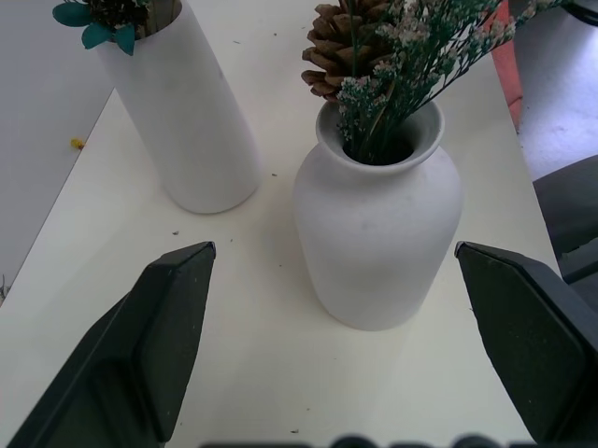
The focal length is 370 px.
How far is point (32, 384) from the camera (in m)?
0.244
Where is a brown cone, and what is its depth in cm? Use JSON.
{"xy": [331, 53], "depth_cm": 12.0}
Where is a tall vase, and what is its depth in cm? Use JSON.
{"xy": [377, 226], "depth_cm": 14.2}
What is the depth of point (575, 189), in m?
0.399
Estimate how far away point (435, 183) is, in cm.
14.4
